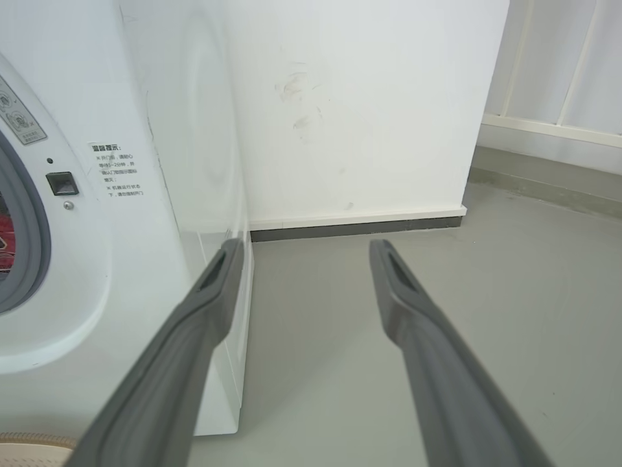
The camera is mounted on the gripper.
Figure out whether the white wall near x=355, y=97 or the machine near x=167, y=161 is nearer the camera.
the machine
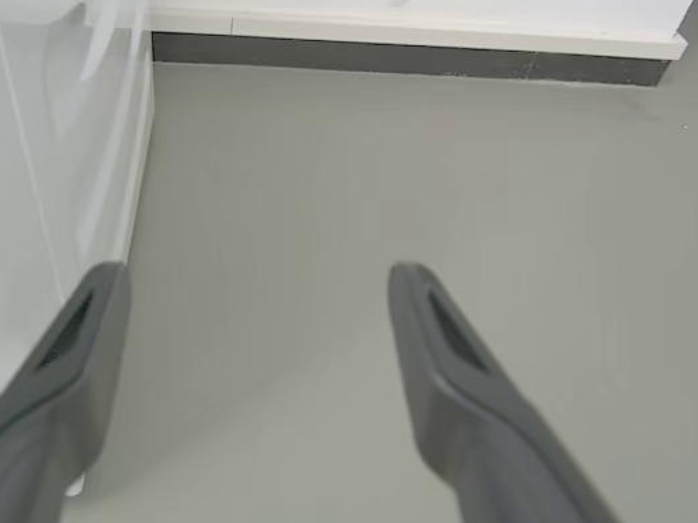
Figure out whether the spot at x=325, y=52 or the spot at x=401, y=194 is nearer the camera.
the spot at x=401, y=194
